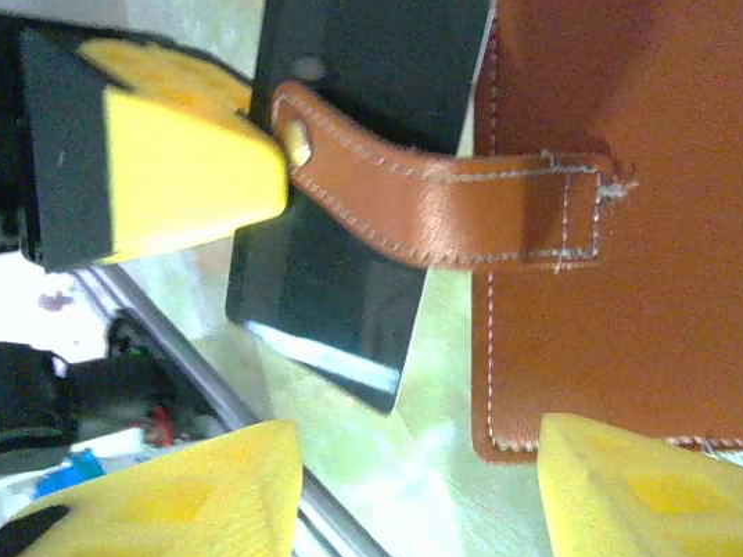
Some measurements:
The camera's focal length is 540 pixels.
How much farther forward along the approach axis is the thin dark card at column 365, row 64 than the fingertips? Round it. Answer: 4cm.
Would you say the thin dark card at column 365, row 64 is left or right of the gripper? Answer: Left.
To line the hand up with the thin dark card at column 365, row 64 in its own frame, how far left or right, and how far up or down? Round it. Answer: Left by 1cm / up by 6cm.
